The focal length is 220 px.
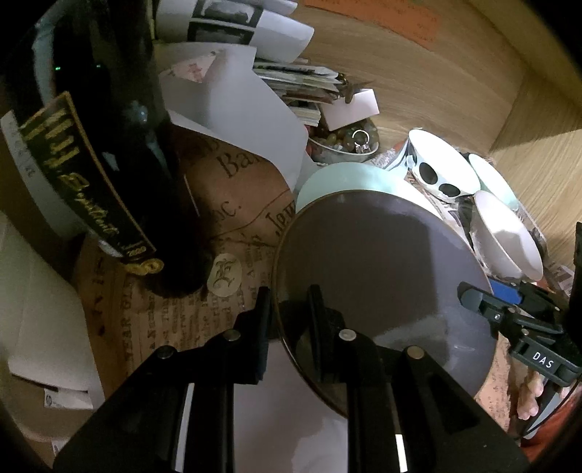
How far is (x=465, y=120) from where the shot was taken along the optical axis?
0.306 metres

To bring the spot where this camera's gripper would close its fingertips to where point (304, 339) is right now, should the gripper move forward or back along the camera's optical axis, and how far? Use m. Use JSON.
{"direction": "back", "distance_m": 0.022}

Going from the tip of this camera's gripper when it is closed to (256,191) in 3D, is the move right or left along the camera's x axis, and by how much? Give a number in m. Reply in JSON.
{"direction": "left", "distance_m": 0.025}

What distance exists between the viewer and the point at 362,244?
0.175 metres

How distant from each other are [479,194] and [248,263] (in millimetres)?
310

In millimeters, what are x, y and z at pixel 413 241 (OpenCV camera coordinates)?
(113, 7, 185)

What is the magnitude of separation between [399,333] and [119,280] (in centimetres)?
22.2

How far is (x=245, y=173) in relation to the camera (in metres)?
0.157

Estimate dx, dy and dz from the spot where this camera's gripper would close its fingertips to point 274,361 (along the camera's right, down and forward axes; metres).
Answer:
(-0.011, 0.052, 0.005)

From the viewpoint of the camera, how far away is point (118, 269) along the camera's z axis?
144 millimetres

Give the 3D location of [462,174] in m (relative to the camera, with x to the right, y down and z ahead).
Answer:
(0.293, -0.103, 0.290)

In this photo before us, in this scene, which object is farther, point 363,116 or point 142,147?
point 363,116

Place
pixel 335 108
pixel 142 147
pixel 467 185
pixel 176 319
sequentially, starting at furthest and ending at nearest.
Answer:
1. pixel 467 185
2. pixel 335 108
3. pixel 176 319
4. pixel 142 147

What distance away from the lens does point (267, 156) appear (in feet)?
0.538

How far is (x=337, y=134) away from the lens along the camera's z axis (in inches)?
9.43

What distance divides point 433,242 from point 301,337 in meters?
0.159

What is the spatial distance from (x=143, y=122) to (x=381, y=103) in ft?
1.099

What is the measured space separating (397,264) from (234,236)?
0.139 m

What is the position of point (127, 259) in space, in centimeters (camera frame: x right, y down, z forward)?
(-9.3, 1.4, 10.2)

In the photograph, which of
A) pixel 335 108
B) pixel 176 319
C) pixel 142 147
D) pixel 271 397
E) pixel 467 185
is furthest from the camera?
pixel 467 185

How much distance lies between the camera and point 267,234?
17.6 cm

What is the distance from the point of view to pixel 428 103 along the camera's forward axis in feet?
0.930

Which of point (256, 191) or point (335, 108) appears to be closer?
point (256, 191)

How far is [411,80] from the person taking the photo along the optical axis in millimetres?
249

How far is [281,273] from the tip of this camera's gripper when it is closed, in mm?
13

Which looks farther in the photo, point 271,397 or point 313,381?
point 271,397

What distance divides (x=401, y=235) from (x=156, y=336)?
226 mm
